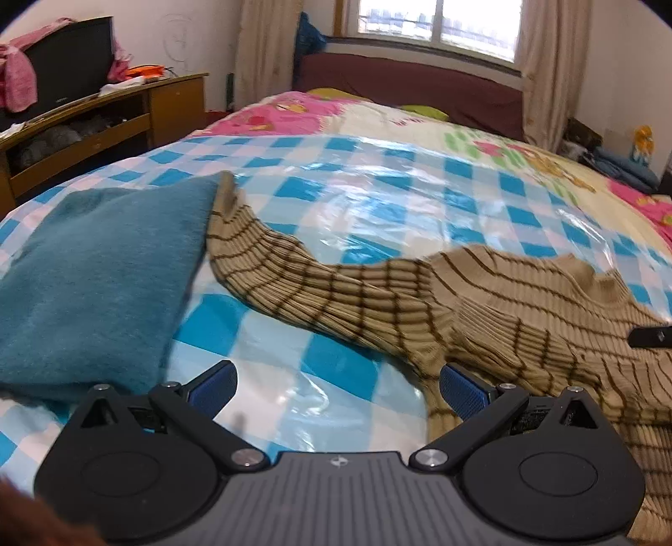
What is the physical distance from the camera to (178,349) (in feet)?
0.682

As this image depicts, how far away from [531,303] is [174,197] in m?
0.372

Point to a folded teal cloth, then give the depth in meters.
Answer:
(97, 272), 0.182 meters

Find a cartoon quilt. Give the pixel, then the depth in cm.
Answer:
(484, 139), 89.2 cm

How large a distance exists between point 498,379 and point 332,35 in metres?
2.513

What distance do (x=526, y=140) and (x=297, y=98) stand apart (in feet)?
5.134

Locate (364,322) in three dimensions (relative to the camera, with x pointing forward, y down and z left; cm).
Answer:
(21.8, 2.3, -1.8)

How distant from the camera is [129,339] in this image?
16.1cm

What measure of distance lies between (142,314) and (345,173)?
0.357 metres

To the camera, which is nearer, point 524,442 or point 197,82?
point 524,442

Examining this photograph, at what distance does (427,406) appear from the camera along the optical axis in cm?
19.9

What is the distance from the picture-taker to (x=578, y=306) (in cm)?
26.2

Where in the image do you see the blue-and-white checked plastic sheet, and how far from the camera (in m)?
(336, 198), 0.376 m

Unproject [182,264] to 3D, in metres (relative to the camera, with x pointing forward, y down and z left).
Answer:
(0.239, -0.022, 0.132)

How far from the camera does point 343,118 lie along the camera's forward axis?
0.784 m

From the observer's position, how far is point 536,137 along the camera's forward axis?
1.547m

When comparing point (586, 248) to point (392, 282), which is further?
point (586, 248)

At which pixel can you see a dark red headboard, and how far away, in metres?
(412, 83), 1.710 metres

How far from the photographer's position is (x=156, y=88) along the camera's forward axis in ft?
2.926

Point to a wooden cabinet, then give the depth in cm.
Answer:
[106, 121], 77.6 cm

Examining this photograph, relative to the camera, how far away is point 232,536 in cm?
3.6

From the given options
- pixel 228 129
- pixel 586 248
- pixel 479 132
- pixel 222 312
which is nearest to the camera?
pixel 222 312
